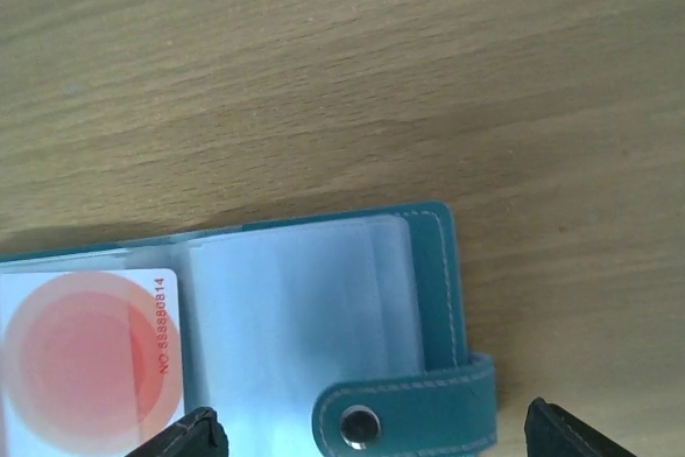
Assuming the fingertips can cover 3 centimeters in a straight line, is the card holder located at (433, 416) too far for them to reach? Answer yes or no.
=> no
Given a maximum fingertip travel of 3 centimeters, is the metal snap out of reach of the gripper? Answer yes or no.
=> no
